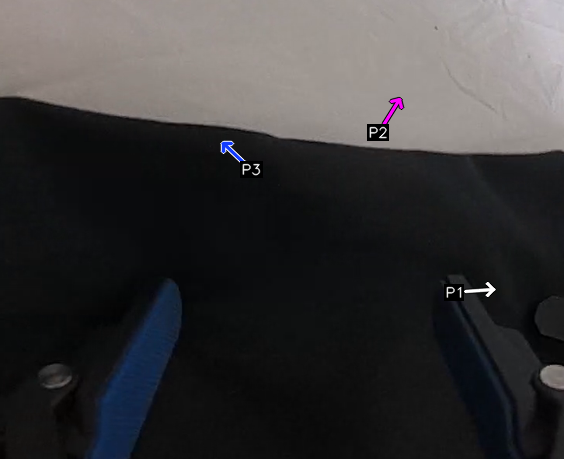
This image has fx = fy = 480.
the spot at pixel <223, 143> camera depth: 12.9 cm
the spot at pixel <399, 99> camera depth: 19.6 cm
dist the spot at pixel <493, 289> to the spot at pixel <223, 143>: 11.0 cm
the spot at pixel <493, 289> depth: 16.3 cm
